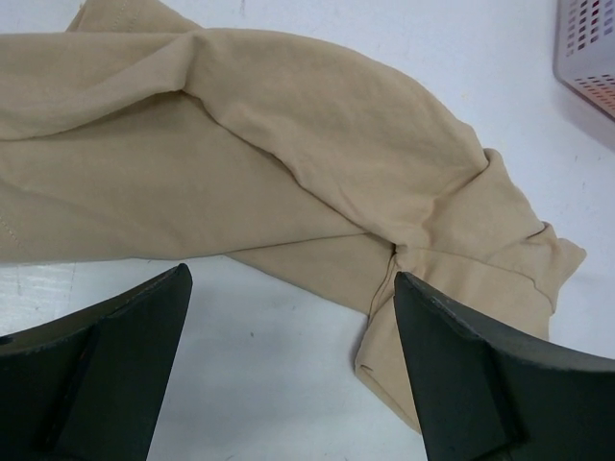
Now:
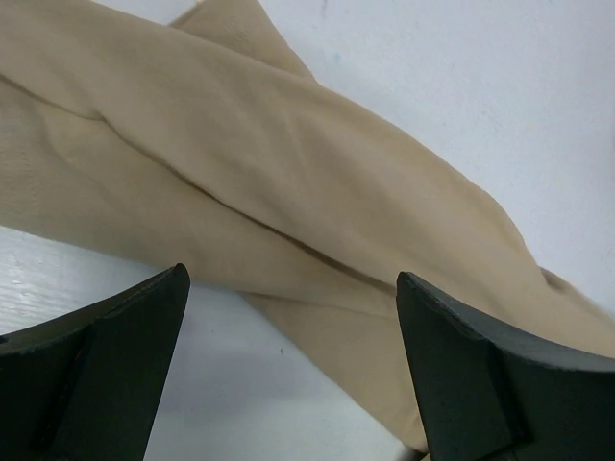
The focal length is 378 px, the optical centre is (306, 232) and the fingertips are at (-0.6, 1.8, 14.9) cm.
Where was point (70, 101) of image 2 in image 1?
[8, 129]
